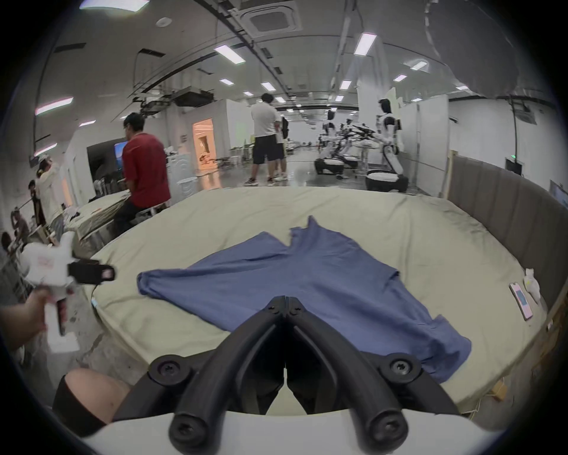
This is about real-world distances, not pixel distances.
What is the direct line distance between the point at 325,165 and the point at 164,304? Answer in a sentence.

The distance of the point at 325,165 from the point at 164,304 is about 3.955 metres.

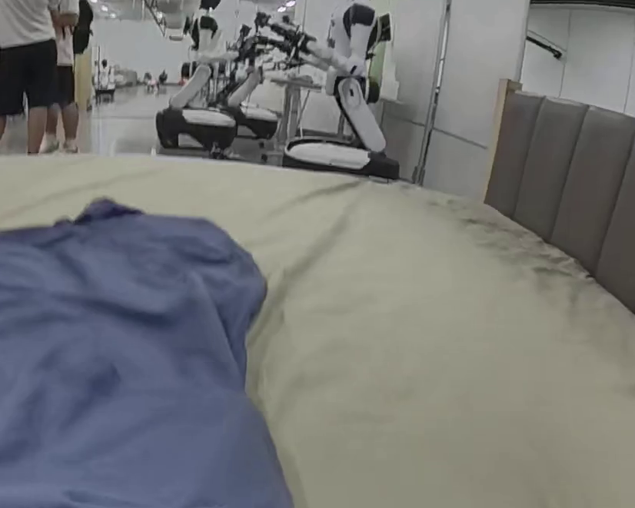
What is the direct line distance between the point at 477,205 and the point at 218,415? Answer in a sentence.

The distance of the point at 477,205 from the point at 218,415 is about 1.129 metres.

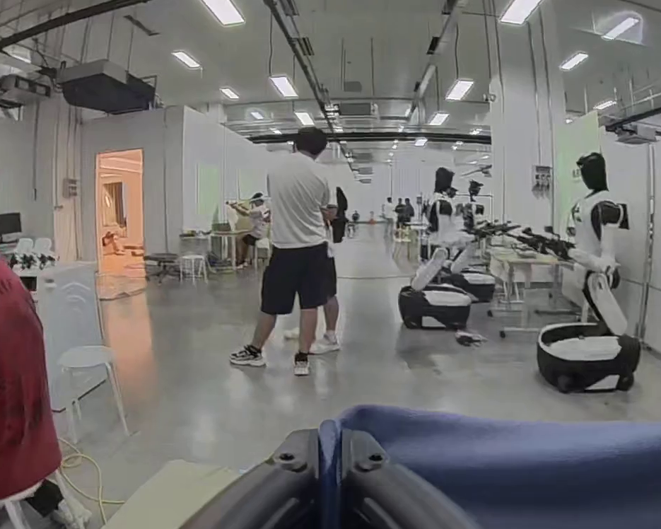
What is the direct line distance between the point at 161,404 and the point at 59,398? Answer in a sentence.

The distance of the point at 161,404 from the point at 59,398 is about 0.647 metres.

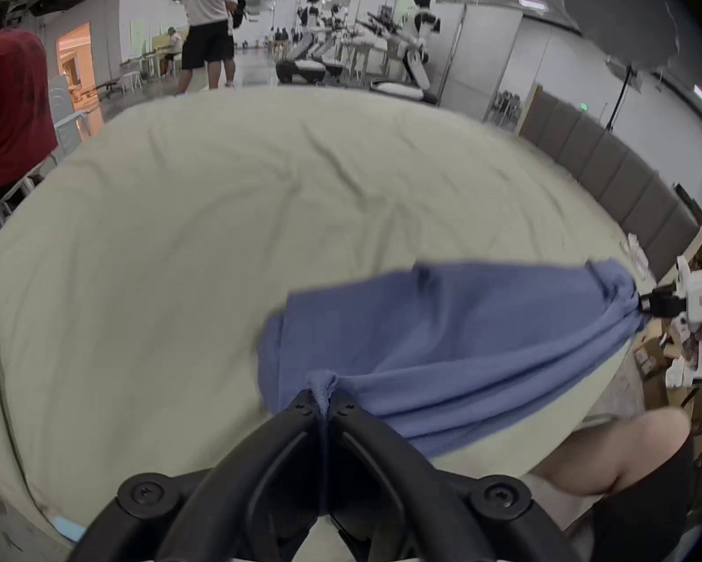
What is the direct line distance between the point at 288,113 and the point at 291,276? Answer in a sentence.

The distance of the point at 288,113 from the point at 291,276 is about 0.477 metres.

